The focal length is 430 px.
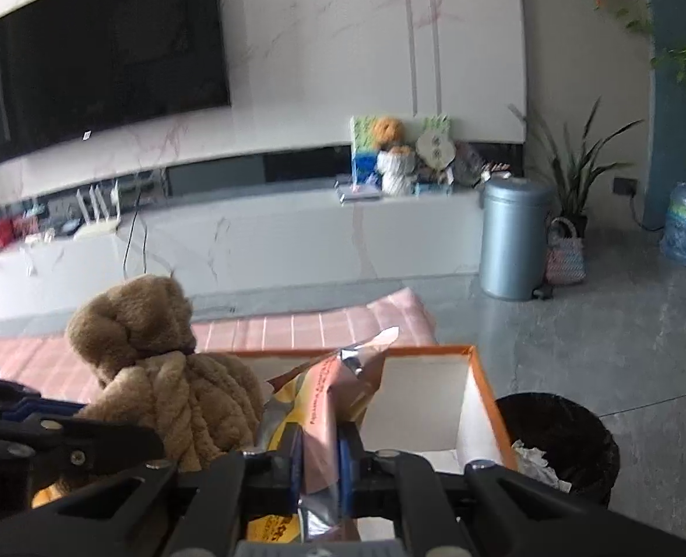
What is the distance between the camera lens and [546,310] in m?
1.40

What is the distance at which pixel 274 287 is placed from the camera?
1.63 m

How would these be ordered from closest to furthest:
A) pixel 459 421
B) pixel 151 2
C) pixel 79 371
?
pixel 459 421
pixel 79 371
pixel 151 2

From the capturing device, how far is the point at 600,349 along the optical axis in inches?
46.20

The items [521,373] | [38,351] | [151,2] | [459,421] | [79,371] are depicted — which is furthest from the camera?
[151,2]

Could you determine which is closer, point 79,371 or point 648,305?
point 79,371

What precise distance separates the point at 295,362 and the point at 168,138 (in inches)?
62.12

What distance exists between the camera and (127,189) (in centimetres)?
163.6

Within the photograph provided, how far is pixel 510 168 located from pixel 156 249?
1.46 m

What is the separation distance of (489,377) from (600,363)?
0.37m

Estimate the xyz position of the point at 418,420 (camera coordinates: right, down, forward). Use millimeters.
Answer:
(63, 115, 344)

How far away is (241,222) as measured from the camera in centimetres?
151.6

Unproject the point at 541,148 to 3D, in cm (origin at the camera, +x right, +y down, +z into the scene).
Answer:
(86.4, -58.6, 172.5)

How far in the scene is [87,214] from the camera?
5.354ft

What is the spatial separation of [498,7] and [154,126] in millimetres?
1478

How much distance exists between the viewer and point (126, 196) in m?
1.64

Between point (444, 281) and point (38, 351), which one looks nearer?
point (38, 351)

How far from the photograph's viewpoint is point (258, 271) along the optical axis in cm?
159.6

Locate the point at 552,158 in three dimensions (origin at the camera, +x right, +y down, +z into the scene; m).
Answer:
(0.921, -0.550, 1.733)

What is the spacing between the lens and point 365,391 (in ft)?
0.43

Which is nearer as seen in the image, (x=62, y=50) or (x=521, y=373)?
(x=521, y=373)

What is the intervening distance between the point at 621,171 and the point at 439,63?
3.402 ft

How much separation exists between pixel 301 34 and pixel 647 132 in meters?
1.68
